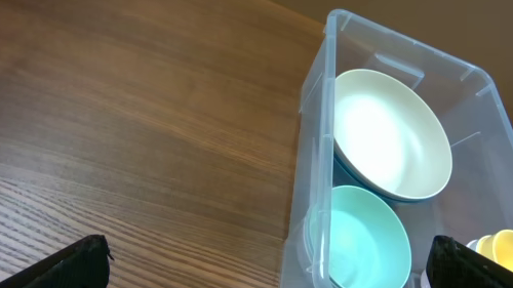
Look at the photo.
1. How far left or right of the fingertips is the yellow cup seen at (508, 247), in centimetres? Number only. Positive means right.
+24.1
2. Robot, how far forward along the gripper's pointing direction is the yellow cup seen at (508, 247) from your fingertips, in centimetres? Number only.
17.9
3. Should the TCP slide left or right to align with the green bowl seen at (368, 240)?
right
4. left or right to line up w/ the white bowl seen at (394, 152)?
right
5. How far does the arm still need to advance before the fingertips are even with the white bowl seen at (394, 152), in centimetres? Number only.
36.6
